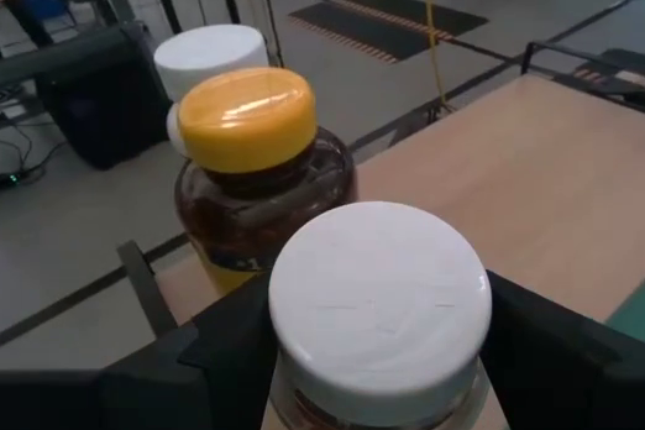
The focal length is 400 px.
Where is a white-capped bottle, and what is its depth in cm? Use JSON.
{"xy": [379, 303], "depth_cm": 8.2}
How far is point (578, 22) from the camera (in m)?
2.81
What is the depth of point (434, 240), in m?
0.09
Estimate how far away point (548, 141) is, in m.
0.32
